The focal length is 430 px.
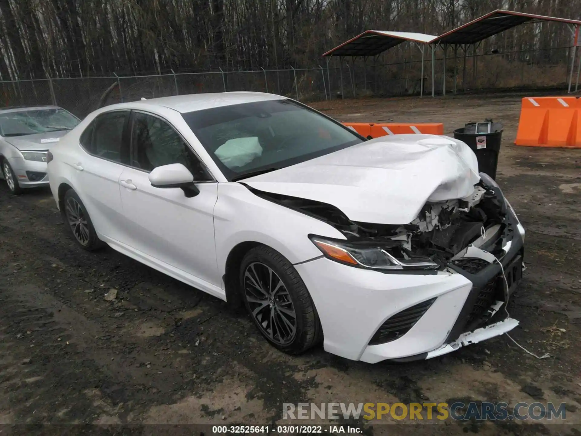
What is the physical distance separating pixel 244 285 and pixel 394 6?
33.6 m

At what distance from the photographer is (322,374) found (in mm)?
2699

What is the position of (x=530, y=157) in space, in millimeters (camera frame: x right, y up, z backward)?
(4392, 1107, -7910)

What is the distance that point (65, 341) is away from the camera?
331cm

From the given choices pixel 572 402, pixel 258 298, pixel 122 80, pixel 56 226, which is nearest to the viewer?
pixel 572 402

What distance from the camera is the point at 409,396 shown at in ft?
8.09

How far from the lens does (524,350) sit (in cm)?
276

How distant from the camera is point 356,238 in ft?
8.16

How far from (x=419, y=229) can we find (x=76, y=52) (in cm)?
2449

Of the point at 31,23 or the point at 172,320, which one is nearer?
the point at 172,320

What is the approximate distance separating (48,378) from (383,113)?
700 inches

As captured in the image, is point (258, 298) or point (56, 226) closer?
point (258, 298)

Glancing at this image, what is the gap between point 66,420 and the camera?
2.52 m

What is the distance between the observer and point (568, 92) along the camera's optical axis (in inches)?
773

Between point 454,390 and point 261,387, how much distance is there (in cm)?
113

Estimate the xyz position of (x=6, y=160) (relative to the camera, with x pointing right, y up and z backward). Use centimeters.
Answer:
(-504, 101, -766)

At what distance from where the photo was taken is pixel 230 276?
3.08 metres

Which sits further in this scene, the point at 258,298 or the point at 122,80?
the point at 122,80

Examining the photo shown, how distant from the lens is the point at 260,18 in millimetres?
28047

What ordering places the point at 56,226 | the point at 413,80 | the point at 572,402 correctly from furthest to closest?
the point at 413,80, the point at 56,226, the point at 572,402

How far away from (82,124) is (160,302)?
93.6 inches

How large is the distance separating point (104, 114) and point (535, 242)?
180 inches

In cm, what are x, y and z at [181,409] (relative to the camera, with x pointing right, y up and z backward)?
(-64, -112, -251)
